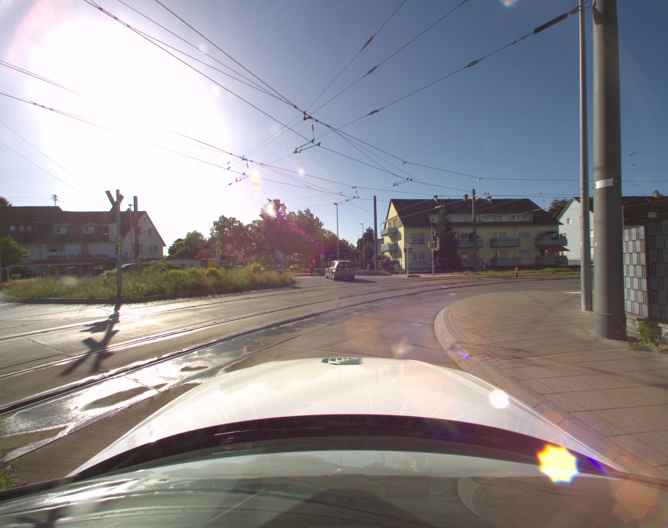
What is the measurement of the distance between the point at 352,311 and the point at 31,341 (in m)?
7.24

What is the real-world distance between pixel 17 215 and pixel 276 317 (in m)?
58.6

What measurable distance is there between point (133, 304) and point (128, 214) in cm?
4131

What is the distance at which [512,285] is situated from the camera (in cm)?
1385

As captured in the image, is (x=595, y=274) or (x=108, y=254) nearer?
(x=595, y=274)

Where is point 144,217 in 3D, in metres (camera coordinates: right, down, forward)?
(-32.02, -7.32, 41.15)

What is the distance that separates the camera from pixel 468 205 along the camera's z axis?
41.0 meters

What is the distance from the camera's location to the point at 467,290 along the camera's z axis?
11.9 m

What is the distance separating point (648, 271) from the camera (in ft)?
12.4

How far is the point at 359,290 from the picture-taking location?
42.1ft

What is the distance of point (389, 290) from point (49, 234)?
50392 millimetres

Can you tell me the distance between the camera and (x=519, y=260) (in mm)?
36156

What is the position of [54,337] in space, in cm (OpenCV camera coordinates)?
(-608, 159, 535)

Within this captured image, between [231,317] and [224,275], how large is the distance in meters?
7.47

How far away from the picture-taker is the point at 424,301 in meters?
9.17

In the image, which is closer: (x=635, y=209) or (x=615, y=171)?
(x=615, y=171)

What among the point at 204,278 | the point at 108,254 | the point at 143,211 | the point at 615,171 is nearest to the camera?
the point at 615,171

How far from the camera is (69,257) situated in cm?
3570

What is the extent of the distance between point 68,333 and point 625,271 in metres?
11.3

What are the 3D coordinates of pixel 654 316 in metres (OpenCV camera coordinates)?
(4.73, 0.80, 3.74)

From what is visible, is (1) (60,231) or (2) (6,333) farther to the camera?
(1) (60,231)

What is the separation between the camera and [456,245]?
120 feet

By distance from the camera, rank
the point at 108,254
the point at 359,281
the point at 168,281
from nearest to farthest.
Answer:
the point at 168,281 < the point at 359,281 < the point at 108,254
